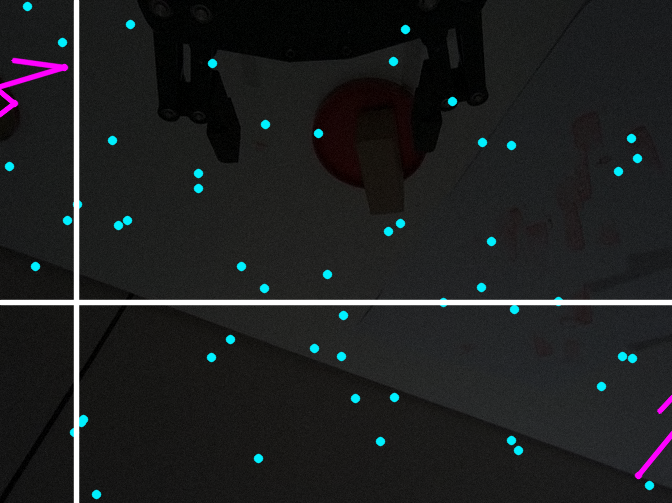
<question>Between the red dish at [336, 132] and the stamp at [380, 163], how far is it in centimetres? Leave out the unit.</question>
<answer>4.5</answer>
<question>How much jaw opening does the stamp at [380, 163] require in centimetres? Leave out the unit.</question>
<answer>2.1</answer>
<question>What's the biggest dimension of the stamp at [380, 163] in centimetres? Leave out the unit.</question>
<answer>5.5</answer>
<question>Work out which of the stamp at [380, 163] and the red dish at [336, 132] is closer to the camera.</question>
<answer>stamp</answer>
